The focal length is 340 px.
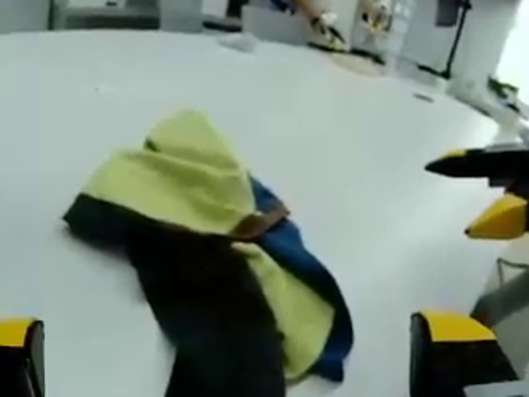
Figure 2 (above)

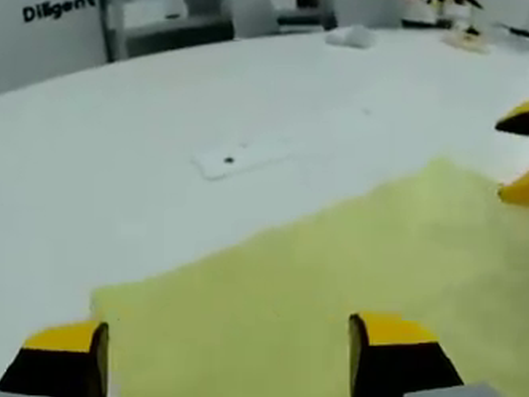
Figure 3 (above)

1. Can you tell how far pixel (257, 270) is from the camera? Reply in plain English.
Estimated at 221 millimeters.
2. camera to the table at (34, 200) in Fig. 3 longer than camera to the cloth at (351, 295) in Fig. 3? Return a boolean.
true
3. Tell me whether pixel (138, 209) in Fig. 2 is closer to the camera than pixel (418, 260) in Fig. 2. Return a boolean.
true
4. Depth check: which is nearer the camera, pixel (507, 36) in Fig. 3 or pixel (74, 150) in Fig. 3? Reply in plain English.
I'd say pixel (74, 150) in Fig. 3.
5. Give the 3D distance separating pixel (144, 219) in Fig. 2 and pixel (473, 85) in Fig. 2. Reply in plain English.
About 4112 millimeters apart.
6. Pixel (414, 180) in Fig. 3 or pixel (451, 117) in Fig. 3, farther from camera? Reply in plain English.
Looks like pixel (451, 117) in Fig. 3.
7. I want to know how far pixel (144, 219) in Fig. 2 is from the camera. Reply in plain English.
Approximately 253 millimeters.
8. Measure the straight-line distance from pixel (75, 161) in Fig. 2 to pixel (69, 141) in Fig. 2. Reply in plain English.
The distance is about 50 millimeters.
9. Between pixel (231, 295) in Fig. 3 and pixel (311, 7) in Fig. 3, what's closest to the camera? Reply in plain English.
Pixel (231, 295) in Fig. 3 is nearer the lens.
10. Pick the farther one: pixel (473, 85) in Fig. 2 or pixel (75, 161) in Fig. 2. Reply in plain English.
Farther: pixel (473, 85) in Fig. 2
